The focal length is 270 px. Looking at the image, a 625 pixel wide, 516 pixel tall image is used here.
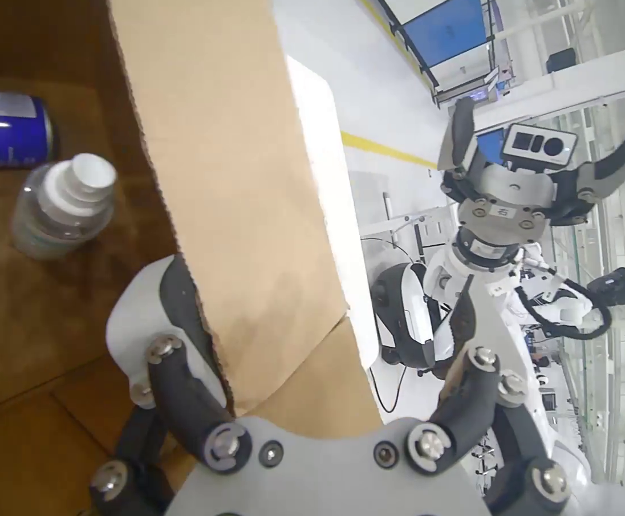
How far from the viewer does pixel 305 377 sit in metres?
0.158

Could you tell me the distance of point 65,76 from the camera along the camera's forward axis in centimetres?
20.1

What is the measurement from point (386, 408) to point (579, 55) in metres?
6.243

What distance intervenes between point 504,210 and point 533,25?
20.889 feet

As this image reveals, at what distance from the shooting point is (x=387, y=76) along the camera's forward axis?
2.894m

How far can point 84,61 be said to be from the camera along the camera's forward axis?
193 millimetres

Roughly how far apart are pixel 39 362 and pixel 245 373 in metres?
0.168

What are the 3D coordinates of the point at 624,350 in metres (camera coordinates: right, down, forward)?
(5.580, 1.673, 4.122)

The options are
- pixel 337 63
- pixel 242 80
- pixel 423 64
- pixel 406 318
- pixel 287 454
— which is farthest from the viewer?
pixel 423 64

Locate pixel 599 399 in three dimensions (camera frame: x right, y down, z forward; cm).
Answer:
(532.4, 264.8, 432.3)

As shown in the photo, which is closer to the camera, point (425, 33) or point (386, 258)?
point (386, 258)

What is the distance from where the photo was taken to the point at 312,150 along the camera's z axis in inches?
19.53

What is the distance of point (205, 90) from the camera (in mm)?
125

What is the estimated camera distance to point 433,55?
3707mm

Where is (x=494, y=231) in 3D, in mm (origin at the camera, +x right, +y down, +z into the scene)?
(165, -24, 237)

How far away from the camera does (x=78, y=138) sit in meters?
0.213

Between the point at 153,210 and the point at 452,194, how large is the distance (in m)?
0.276

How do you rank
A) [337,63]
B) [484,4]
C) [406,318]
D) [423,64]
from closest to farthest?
[406,318], [337,63], [484,4], [423,64]

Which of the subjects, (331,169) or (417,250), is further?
(417,250)

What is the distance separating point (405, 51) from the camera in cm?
350.3

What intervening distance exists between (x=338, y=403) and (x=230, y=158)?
163 millimetres

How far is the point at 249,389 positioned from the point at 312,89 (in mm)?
545
